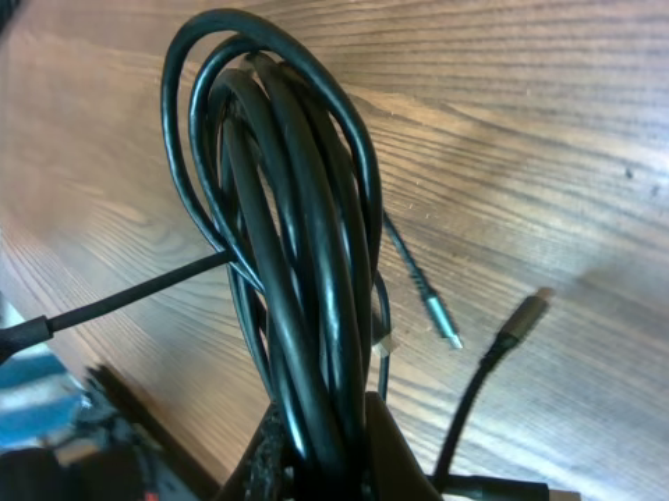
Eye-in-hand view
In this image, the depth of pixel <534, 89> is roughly twenty-three centimetres.
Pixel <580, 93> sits twenty-two centimetres from the camera.
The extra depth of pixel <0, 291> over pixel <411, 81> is fifty-one centimetres.
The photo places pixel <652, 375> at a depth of twenty-one centimetres.
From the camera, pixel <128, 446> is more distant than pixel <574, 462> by twenty-one centimetres.
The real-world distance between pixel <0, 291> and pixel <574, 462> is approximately eighty-nine centimetres.
